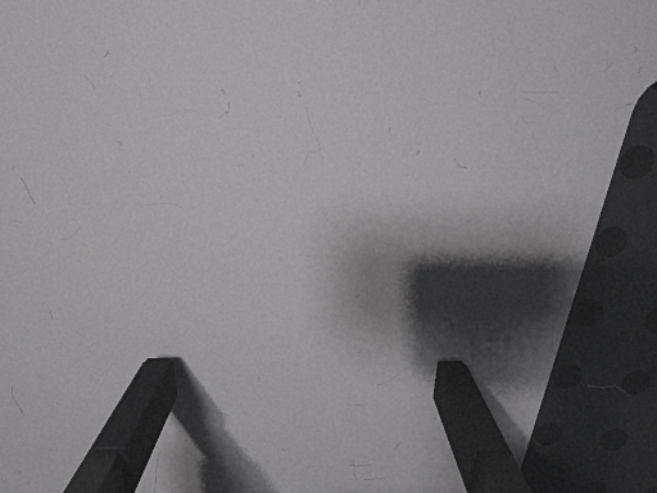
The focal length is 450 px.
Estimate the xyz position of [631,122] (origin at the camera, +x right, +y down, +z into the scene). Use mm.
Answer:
(84, -34, 123)

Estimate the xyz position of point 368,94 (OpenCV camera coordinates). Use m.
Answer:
(0.011, -0.041, 0.120)

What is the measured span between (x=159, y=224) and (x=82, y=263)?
0.090ft

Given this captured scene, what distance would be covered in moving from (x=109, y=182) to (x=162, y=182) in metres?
0.015

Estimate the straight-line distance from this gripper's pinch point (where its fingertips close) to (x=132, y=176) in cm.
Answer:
8.1

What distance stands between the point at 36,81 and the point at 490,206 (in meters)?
0.129

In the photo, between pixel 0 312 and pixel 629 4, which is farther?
pixel 0 312

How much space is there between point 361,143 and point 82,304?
0.099m

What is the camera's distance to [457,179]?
128mm

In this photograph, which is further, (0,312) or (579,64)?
(0,312)

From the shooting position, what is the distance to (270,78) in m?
0.119

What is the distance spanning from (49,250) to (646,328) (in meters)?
0.187

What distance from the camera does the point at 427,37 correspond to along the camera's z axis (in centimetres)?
11.6

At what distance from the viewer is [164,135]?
123 millimetres

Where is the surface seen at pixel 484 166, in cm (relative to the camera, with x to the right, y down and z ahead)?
(4.4, -2.3, 12.7)

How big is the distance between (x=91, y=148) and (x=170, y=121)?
24 millimetres

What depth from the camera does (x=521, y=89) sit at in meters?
0.120

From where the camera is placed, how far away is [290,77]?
4.67 inches

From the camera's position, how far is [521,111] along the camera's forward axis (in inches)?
4.81

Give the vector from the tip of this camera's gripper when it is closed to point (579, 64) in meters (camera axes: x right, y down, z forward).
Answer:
(0.074, -0.091, -0.026)

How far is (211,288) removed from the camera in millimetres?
138

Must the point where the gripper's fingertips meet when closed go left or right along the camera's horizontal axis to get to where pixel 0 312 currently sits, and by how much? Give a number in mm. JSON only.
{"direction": "left", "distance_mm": 95}

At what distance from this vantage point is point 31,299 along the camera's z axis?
0.454 ft
